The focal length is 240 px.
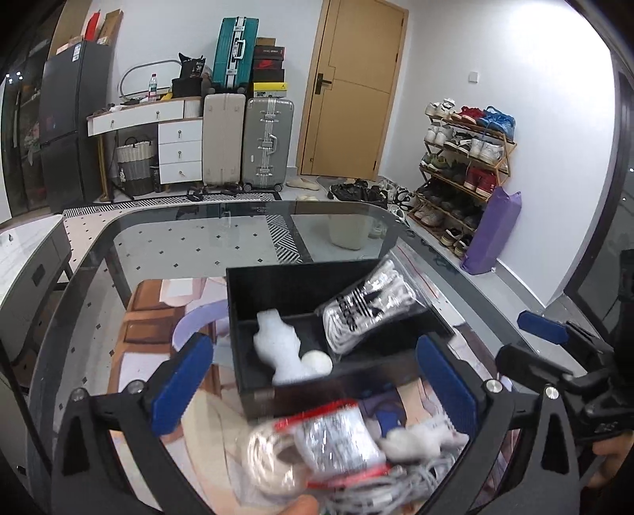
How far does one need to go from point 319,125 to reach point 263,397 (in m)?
2.402

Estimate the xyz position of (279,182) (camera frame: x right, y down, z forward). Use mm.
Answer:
(-280, -637, 1813)

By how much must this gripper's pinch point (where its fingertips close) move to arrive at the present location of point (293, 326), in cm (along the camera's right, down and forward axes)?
(-2.3, 3.2, 12.0)

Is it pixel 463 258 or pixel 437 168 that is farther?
pixel 437 168

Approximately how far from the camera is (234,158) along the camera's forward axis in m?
1.610

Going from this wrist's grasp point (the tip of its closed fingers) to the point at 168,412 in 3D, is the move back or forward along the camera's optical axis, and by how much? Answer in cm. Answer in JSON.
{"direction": "back", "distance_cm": 7.2}

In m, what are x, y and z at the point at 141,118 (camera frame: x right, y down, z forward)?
(-1.227, -1.022, 1.154)

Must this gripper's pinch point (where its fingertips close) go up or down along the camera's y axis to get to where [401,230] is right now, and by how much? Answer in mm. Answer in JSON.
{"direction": "up", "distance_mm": 114}

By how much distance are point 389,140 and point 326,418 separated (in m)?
2.751

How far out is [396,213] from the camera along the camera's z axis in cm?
149.0

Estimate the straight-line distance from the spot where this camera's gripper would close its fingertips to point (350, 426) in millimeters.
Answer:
81

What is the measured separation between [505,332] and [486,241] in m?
1.140

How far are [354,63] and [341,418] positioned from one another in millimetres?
2609

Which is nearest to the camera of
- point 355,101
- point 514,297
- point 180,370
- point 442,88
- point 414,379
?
point 180,370

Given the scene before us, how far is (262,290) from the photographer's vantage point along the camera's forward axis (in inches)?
8.94

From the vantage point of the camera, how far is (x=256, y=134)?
153.3 cm

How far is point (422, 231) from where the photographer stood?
1.656 meters

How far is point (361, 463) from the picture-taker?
11.5 centimetres

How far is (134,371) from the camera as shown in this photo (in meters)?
0.168

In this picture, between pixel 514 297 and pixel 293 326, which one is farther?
pixel 514 297

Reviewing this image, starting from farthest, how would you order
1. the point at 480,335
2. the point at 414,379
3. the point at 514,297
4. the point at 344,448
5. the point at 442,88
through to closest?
the point at 442,88
the point at 514,297
the point at 480,335
the point at 414,379
the point at 344,448

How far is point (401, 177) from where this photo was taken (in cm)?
226.3

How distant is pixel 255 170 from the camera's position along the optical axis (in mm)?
1695

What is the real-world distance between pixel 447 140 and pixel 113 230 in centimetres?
181.6

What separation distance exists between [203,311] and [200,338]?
175 millimetres

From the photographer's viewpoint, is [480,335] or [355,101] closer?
[480,335]

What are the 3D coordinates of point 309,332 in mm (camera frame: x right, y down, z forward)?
(-6, 73, 248)
